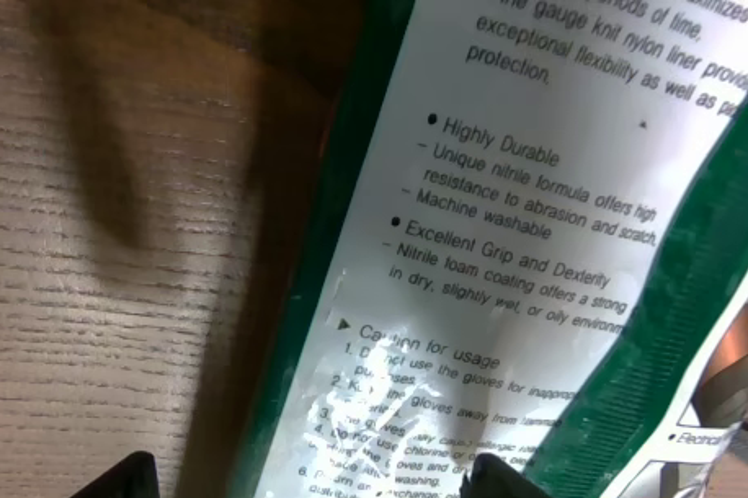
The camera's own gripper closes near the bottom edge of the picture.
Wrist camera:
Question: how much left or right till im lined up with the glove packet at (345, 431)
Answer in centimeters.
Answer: 0.9 cm right.

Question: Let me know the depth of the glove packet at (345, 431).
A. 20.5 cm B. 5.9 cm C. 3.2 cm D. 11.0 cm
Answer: D

